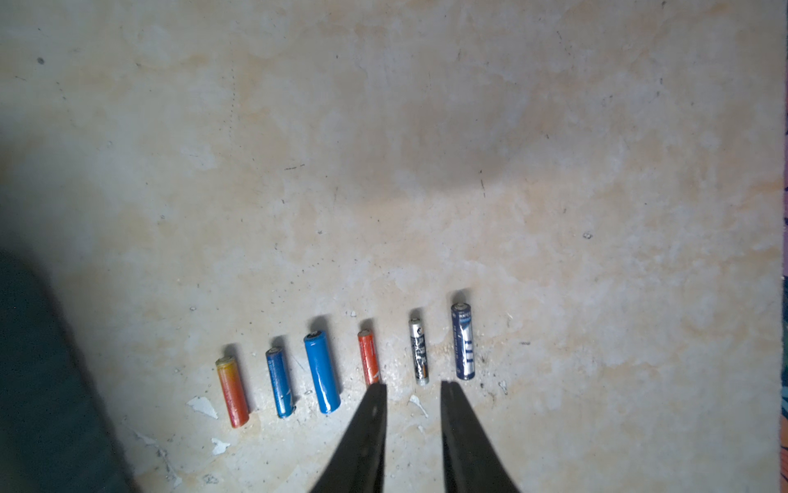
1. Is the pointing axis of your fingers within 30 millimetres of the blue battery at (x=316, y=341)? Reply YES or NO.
NO.
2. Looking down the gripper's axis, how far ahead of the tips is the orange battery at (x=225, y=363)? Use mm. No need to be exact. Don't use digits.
Sixty-one millimetres.
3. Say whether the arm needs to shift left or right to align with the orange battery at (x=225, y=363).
Left.
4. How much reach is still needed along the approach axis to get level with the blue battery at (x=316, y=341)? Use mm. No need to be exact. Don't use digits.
Sixty-eight millimetres.
